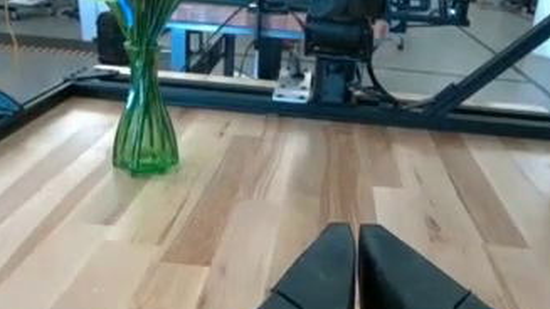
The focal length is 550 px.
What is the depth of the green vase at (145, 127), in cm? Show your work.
True size ≈ 13.0 cm
Endpoints: (145, 49), (145, 175)
Apparent size = 175 - 49 = 126 px
Distance from the camera = focal length * true size / apparent size = 550 * 13.0 / 126 = 56.7 cm
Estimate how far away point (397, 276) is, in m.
0.081
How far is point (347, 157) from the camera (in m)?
0.652
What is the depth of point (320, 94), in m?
0.770
